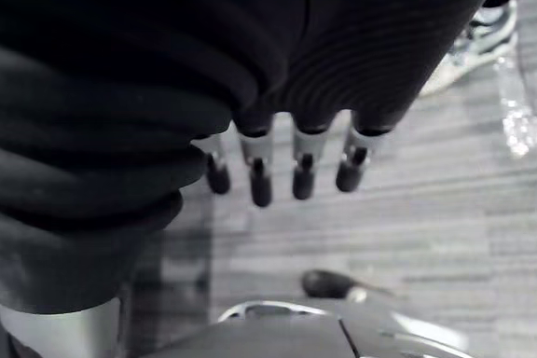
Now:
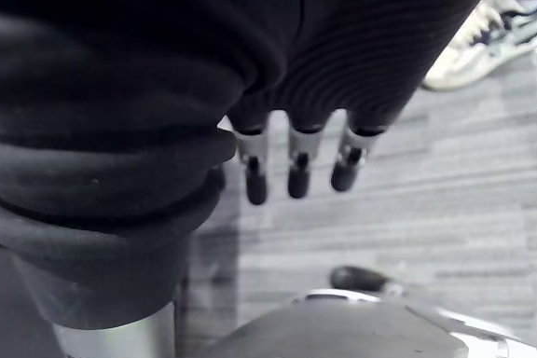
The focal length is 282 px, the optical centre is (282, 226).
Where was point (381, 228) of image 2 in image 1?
[351, 233]
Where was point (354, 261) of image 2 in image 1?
[325, 265]
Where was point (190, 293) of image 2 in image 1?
[162, 296]
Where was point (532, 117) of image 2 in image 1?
[495, 125]
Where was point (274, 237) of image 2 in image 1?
[247, 241]
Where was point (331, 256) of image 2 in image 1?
[303, 260]
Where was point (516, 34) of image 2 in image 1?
[479, 43]
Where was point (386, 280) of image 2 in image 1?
[353, 284]
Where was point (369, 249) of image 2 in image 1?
[339, 253]
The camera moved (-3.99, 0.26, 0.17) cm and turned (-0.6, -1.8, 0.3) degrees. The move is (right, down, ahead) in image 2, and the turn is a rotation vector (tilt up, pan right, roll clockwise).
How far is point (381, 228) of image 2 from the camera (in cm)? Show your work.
Same point in image 1: (351, 233)
Lens distortion: small
Corrected for the turn = (351, 233) rotated by (0.6, 1.8, -0.3) degrees = (360, 230)
Disparity in x = 360 - 381 = -21 px
Pixels from centre = 360 - 282 = 78 px
Depth = (focal length · move right - pixels from centre · move ahead) / disparity = (282 · (-3.99) - 78 · 0.17) / (-21) = (-1125.18 - 13.26) / (-21) = -1138.44 / (-21) = 54.2 cm
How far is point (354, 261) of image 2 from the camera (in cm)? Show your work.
Same point in image 1: (325, 265)
Lens distortion: small
Corrected for the turn = (325, 265) rotated by (0.6, 1.8, -0.3) degrees = (334, 262)
Disparity in x = 334 - 354 = -20 px
Pixels from centre = 334 - 282 = 52 px
Depth = (focal length · move right - pixels from centre · move ahead) / disparity = (282 · (-3.99) - 52 · 0.17) / (-20) = (-1125.18 - 8.84) / (-20) = -1134.02 / (-20) = 56.7 cm
